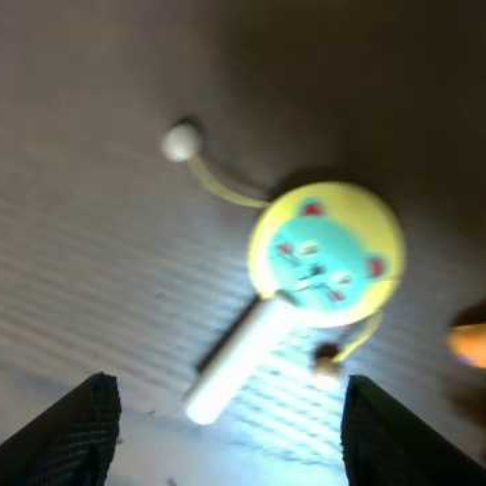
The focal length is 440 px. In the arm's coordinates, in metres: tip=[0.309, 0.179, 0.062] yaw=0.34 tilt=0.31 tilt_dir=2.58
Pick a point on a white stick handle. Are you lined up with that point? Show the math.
White stick handle: at (242, 361)
Where the gripper would land: (257, 298)
Offset right in the picture: about -0.006 m
Offset up in the picture: about -0.025 m
Picture right, in the arm's axes = (cos(yaw), sin(yaw)) = (cos(0.34), sin(0.34)) = (0.943, 0.333)
Picture up, in the arm's axes = (-sin(yaw), cos(yaw)) = (-0.333, 0.943)
Move = offset right * picture right + offset up * picture up = -0.006 * (0.943, 0.333) + (-0.025) * (-0.333, 0.943) = (0.003, -0.026) m
New position = tip + move = (0.309, 0.179) + (0.003, -0.026) = (0.312, 0.153) m
Length of the move = sqrt(0.003^2 + (-0.026)^2) = 0.026 m
Lined up (within 0.02 m)? 0.026 >= 0.02, so no
